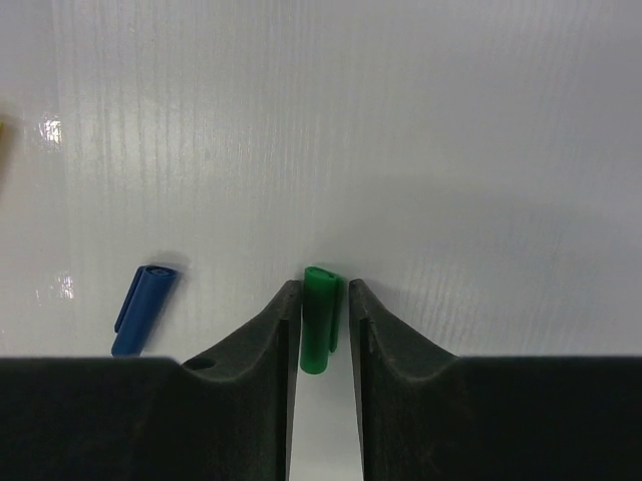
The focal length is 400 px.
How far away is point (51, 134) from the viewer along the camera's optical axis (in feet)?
0.45

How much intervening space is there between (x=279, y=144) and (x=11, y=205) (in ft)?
0.34

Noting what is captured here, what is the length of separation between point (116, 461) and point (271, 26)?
13.0 cm

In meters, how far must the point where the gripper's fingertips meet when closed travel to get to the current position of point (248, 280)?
0.03

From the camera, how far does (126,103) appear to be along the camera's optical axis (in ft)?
0.44

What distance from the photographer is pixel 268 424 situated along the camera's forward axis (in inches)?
3.11

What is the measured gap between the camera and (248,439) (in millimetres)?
64

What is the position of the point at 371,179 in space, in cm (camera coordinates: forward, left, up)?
(14.0, -1.6, 2.3)

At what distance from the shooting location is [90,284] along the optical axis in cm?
15.2

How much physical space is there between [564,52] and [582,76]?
0.01 meters

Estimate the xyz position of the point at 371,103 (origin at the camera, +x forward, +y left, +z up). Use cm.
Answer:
(13.3, -1.5, 4.8)

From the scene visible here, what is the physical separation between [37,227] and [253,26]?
0.355ft

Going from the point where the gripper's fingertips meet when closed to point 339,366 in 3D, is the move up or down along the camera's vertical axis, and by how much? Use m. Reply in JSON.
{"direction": "down", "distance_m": 0.033}

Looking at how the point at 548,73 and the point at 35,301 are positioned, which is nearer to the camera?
the point at 548,73

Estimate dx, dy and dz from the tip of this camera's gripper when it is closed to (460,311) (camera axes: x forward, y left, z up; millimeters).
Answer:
(3, -53, -10)

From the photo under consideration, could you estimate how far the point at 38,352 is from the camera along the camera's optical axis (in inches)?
6.33

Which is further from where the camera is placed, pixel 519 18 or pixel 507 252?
pixel 507 252

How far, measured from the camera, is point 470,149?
13.6 cm

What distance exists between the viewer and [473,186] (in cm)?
14.0

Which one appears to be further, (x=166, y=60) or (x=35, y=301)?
(x=35, y=301)

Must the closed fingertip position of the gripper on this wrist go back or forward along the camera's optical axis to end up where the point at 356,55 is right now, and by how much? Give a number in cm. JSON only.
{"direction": "back", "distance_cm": 2.1}

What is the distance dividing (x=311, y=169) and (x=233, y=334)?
68 mm

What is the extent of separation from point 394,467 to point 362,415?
41 mm

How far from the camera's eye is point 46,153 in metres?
0.14

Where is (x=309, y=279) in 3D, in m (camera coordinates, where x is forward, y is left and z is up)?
(0.144, 0.007, -0.012)
